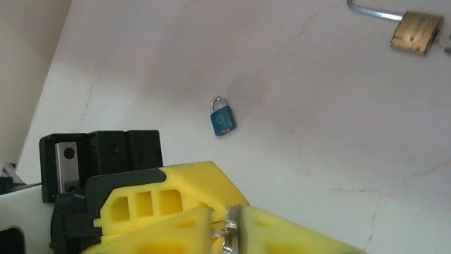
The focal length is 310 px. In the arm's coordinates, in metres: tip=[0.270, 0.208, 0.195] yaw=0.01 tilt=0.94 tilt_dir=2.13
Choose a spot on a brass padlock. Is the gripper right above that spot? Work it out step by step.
Brass padlock: at (416, 32)
Going straight down, the gripper lands at: (364, 211)
Gap right in the image ≈ 0.056 m
Gap up in the image ≈ 0.127 m
Image right, in the arm's axes = (cos(yaw), sin(yaw)) = (cos(0.01), sin(0.01)) = (1.000, 0.010)
Image up, in the arm's axes = (-sin(yaw), cos(yaw)) = (-0.010, 1.000)
Move = gap right * image right + gap up * image up = 0.056 * (1.000, 0.010) + 0.127 * (-0.010, 1.000) = (0.055, 0.128) m
Goal = tip + move = (0.270, 0.208) + (0.055, 0.128) = (0.325, 0.336) m
Length of the move = sqrt(0.055^2 + 0.128^2) = 0.139 m
Lined up (within 0.02 m)? 0.139 >= 0.02, so no
